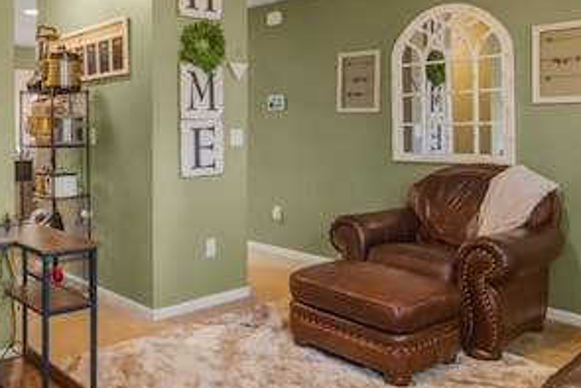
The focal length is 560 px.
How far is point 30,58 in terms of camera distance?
7721 mm

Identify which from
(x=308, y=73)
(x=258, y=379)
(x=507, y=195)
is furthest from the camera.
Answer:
(x=308, y=73)

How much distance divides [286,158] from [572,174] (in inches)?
91.5

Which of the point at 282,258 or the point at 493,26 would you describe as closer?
the point at 493,26

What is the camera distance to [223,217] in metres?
4.07

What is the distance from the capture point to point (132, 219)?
3.78 meters

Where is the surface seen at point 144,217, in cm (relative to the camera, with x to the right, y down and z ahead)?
(-99, 15, 368)

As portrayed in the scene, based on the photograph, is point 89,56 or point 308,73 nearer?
point 89,56

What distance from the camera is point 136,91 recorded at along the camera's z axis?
365cm

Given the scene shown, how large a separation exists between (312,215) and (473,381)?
244 cm

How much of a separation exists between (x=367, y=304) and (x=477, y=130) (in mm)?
2006

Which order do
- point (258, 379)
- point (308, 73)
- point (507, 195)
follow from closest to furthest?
point (258, 379) → point (507, 195) → point (308, 73)

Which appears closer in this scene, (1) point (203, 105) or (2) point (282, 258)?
(1) point (203, 105)

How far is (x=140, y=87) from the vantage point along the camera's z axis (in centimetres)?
361

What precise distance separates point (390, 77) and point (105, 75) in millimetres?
2255

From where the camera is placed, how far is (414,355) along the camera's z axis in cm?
292

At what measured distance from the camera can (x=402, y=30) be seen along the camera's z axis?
4.53 meters

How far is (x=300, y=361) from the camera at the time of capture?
3.12 meters

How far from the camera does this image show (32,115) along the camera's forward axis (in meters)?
3.93

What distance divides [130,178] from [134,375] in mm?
1407

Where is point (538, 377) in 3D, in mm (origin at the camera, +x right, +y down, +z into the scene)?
(1170, 870, 3137)

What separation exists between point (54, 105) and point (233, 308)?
6.35ft

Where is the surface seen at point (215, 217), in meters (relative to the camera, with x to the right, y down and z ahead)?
(-0.55, 0.16, 4.02)
